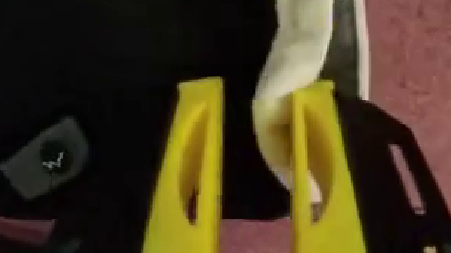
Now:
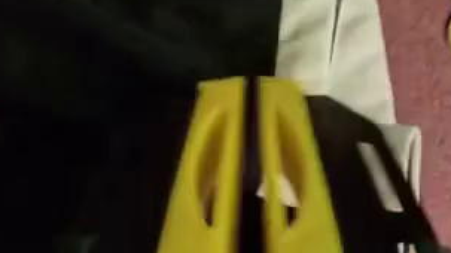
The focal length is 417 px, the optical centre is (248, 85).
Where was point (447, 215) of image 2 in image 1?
[441, 102]
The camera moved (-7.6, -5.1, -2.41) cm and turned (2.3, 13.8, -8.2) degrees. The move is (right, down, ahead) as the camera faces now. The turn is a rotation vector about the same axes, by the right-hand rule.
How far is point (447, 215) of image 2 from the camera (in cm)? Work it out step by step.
Same point in image 1: (441, 102)
Lens distortion: too large to triangulate
Estimated depth: about 22.3 cm
